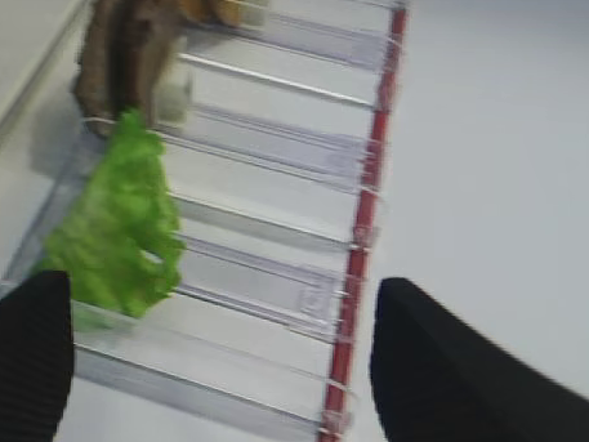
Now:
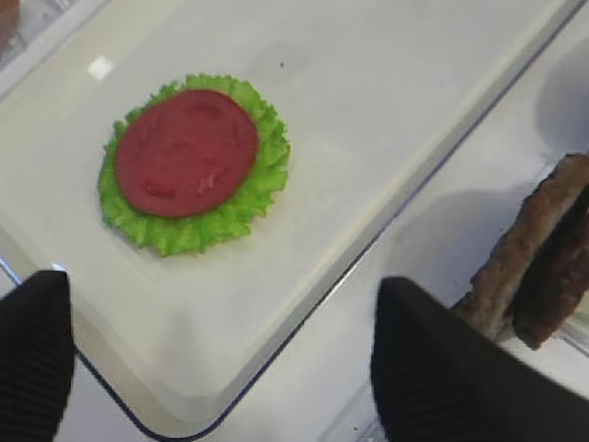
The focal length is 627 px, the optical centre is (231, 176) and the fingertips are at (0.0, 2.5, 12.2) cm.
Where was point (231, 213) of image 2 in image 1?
out of view
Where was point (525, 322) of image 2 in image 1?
[122, 94]
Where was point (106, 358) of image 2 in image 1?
out of view
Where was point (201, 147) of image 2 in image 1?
out of view
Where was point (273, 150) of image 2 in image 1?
out of view
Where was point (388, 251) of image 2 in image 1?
[33, 126]
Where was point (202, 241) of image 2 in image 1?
out of view
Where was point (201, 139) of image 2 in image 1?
out of view
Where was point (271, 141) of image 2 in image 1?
out of view
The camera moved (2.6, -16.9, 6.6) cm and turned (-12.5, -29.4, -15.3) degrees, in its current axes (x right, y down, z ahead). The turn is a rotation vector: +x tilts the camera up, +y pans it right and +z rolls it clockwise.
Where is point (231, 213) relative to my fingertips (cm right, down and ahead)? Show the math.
Same point in image 1: out of view, so can't triangulate
Depth by eye ~ 33.6 cm
Right of the camera = (x - centre x) * depth / focal length = (231 - 231) * 33.6 / 627 = 0.0 cm
Down from the camera = (y - centre y) * depth / focal length = (213 - 176) * 33.6 / 627 = 2.0 cm
From the fingertips = (right, down, depth) - fingertips = (0.0, 2.0, 33.6) - (0.0, 2.5, 12.2) = (0.0, -0.5, 21.4) cm
Between the fingers? no
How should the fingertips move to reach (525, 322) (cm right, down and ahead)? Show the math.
Same point in image 1: (122, 94)
Lens distortion: small
Corrected for the turn = (122, 94) rotated by (12.5, 29.4, 15.3) degrees = (504, -45)
Parallax in y = -45 - 322 = -367 px
Pixels from centre = -45 - 176 = -221 px
Depth = (focal length * move down - pixels from centre * move ahead) / parallax = (627 * (-16.9) - (-221) * 6.6) / (-367) = (-10596.3 - (-1458.6)) / (-367) = -9137.7 / (-367) = 24.9 cm
Right of the camera ~ 11.5 cm
Down from the camera ~ 5.7 cm
From the fingertips = (right, down, depth) - fingertips = (11.5, 5.7, 24.9) - (0.0, 2.5, 12.2) = (11.5, 3.2, 12.7) cm
Between the fingers? no
